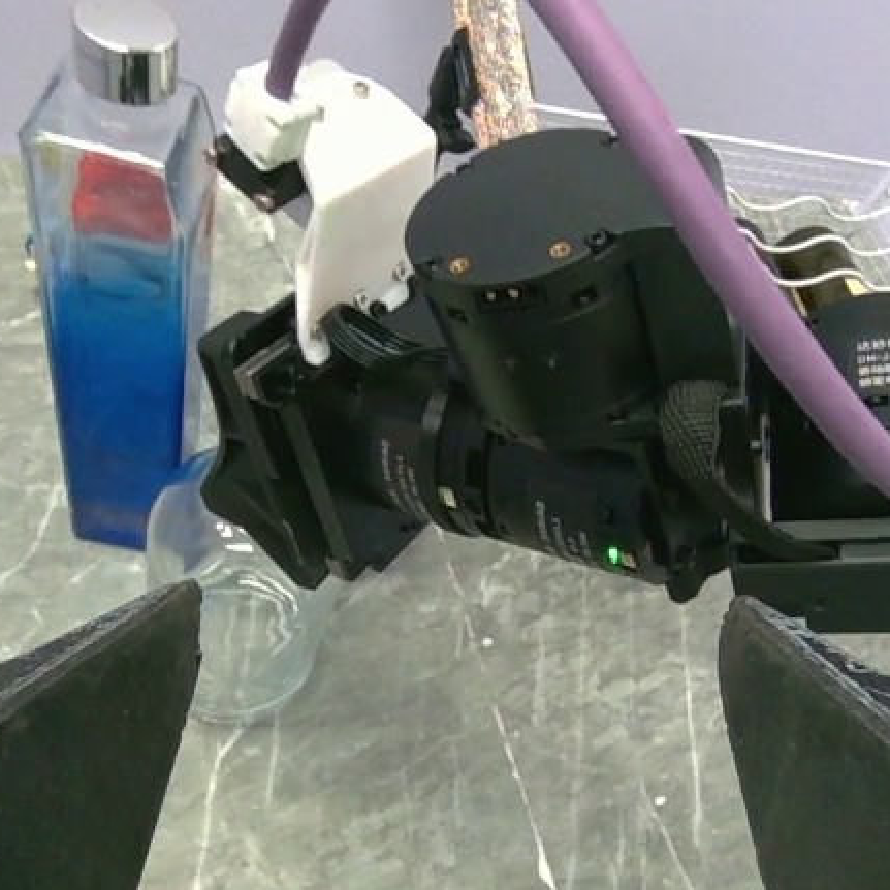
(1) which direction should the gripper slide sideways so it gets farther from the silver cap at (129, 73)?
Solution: right
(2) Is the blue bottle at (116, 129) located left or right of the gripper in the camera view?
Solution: left
